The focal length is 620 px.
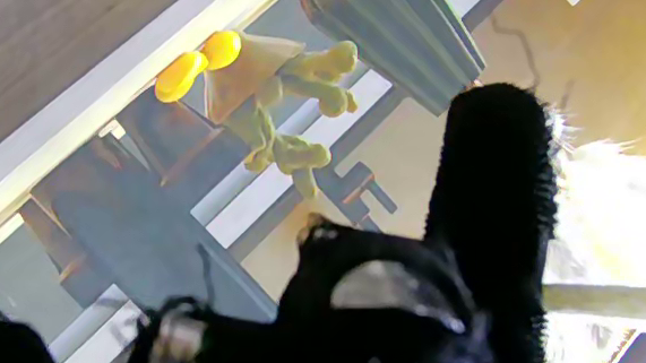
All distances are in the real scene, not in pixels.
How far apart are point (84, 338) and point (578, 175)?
497mm

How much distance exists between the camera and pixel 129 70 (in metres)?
0.485

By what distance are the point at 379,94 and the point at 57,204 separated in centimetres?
30.3

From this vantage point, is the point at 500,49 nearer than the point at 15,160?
No

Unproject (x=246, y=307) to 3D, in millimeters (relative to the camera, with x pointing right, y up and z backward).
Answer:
(-66, -105, -508)

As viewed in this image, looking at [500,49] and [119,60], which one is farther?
[500,49]

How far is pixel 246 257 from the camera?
51.7 cm

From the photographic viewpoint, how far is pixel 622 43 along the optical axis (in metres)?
0.712

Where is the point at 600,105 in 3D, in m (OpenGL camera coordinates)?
(0.273, 0.074, -0.689)

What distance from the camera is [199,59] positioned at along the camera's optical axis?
1.705 feet

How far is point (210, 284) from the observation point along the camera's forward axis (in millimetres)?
501

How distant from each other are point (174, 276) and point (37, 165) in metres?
0.140

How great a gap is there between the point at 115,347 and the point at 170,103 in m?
0.207

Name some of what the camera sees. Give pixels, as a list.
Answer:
- lace strand (629, 307)

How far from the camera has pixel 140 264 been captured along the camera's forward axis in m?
0.483

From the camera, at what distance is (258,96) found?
21.39 inches

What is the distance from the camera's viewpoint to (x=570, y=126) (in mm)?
670
